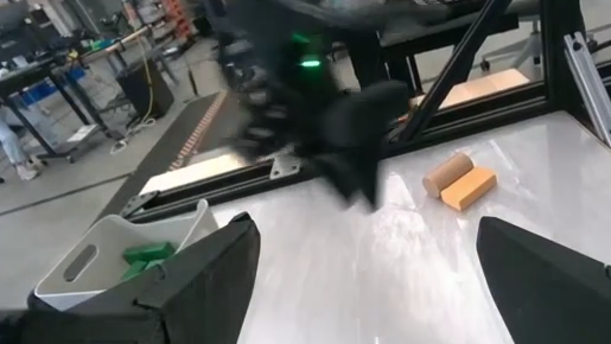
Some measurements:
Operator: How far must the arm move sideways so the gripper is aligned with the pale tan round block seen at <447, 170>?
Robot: 12.4cm to the right
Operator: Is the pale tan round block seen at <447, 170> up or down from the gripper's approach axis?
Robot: down
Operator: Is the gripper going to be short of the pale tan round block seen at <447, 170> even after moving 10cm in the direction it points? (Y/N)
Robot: Y
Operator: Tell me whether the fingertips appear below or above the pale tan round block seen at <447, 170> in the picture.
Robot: below
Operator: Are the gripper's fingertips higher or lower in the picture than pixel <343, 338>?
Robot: higher
